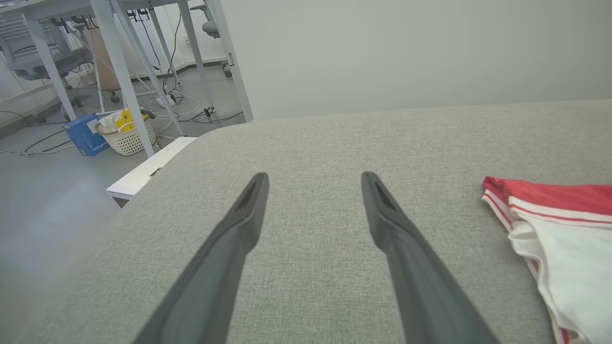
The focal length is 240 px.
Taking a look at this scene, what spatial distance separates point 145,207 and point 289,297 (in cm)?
24.6

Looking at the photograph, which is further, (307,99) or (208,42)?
(208,42)

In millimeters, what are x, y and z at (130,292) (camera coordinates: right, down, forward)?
(-164, 123, 211)

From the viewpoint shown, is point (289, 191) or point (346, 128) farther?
point (346, 128)

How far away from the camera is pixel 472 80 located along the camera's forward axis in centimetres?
57.7

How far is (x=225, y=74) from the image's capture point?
2475 millimetres

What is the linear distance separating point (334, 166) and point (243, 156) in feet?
0.500

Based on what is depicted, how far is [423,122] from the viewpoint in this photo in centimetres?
37.4

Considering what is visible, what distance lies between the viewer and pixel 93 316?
0.198 m

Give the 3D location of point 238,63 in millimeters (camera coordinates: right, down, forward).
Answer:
(-191, -288, 672)

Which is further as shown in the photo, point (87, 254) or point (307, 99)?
point (307, 99)

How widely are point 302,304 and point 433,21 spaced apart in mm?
627

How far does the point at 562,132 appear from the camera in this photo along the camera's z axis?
0.969ft

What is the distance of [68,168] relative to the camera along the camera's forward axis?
4.477ft

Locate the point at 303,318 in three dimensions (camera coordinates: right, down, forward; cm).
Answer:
(-0.1, 11.9, 17.4)

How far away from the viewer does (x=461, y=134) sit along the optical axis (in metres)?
0.323

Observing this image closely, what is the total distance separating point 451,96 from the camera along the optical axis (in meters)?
0.610

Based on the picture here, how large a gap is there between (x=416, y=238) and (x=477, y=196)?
0.695 ft

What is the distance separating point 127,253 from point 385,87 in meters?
0.640

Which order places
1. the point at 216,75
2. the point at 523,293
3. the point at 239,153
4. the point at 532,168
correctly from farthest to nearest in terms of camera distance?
the point at 216,75
the point at 239,153
the point at 532,168
the point at 523,293

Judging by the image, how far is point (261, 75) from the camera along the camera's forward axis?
0.679m

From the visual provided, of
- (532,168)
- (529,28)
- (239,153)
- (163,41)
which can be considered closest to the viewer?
(532,168)

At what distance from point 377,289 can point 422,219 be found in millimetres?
82
